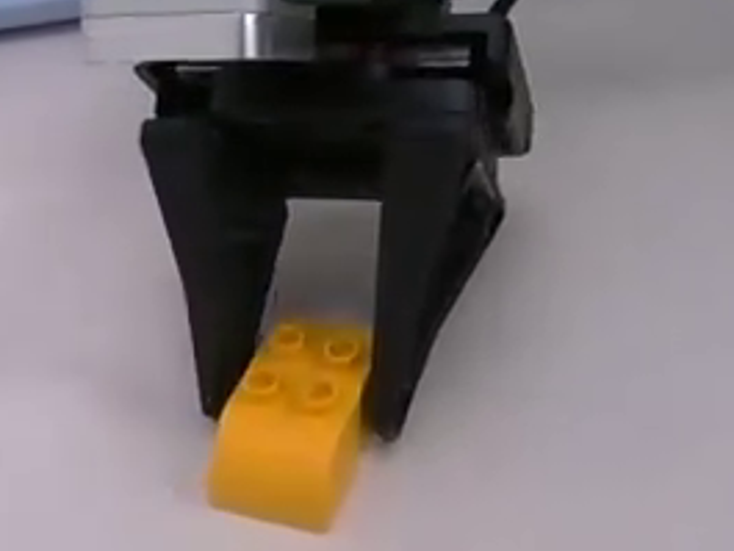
- Where along the depth axis is the surface at (699, 472), counting from the camera in centimetres?
- From the lens, the surface at (699, 472) is about 26.6cm away.
- Which is closest to the camera between the surface at (109, 336) and the surface at (308, 353)?
- The nearer to the camera, of the surface at (109, 336) and the surface at (308, 353), is the surface at (308, 353).
- The surface at (355, 139) — depth in centimetres?
- The surface at (355, 139) is at a depth of 29.1cm.
- Quick one: depth of the surface at (547, 278) in centimetres?
- The z-distance from the camera to the surface at (547, 278) is 32.6cm.
- If I'm looking through this camera, how far away is the surface at (522, 134) in centimetres?
- From the lens, the surface at (522, 134) is about 30.9cm away.
- what depth is the surface at (624, 389) at
In centimetres, please.
- From the lens, the surface at (624, 389) is about 28.9cm away.
- I'd like to know the distance between the surface at (547, 278) and the surface at (308, 353). In centimetres, please.
- The distance from the surface at (547, 278) to the surface at (308, 353) is 8.4cm.
